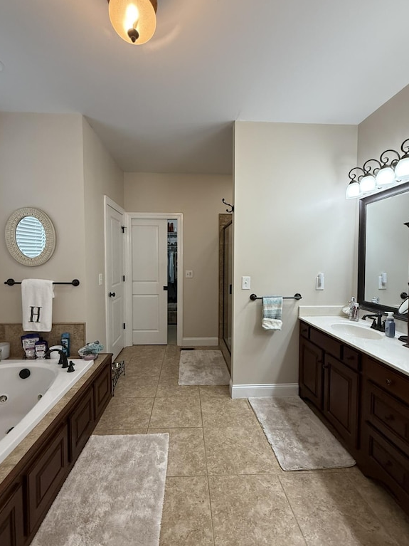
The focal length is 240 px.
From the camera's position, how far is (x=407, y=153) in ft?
5.89

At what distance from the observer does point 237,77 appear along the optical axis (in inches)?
70.3

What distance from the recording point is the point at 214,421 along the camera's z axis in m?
2.10

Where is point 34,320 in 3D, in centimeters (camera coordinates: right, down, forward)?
(-155, 44, 216)

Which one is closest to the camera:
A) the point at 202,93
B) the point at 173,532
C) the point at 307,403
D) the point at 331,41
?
the point at 173,532

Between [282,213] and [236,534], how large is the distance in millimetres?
2329

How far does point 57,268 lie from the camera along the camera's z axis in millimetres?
2239

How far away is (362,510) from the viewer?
138cm

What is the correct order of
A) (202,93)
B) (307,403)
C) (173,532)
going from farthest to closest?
(307,403), (202,93), (173,532)

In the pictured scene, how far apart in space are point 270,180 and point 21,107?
2336 mm

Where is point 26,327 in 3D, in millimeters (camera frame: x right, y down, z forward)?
(-1616, 492, 2151)

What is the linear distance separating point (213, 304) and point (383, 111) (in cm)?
294

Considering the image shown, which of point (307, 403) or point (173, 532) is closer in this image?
point (173, 532)

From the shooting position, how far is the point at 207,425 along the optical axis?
204 cm

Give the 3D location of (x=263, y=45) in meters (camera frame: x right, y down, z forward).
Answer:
(0.36, -1.40, 1.52)

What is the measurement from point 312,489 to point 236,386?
103cm

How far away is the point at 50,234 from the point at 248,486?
2.48 metres

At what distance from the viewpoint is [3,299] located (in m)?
2.20

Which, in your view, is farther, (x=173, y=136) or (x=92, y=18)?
(x=173, y=136)

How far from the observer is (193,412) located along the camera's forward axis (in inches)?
86.8

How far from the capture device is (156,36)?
1423 millimetres

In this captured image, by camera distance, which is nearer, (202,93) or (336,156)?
(202,93)

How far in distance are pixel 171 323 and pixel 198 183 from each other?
3.06 meters
